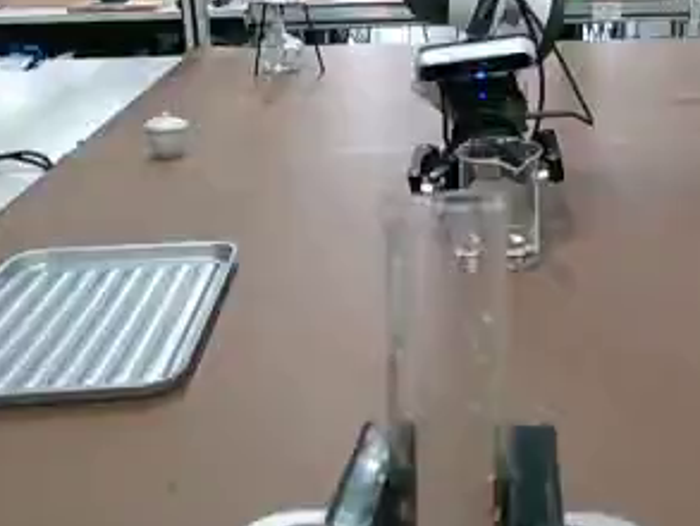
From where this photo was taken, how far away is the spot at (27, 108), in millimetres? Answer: Roughly 1510 mm from the viewpoint.
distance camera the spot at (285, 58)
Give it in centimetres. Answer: 166.7 cm.
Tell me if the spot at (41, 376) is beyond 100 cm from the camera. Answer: no
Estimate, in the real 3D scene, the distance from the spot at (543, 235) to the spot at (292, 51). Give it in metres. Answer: Best guess: 0.917 m.
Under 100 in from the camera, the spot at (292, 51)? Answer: yes
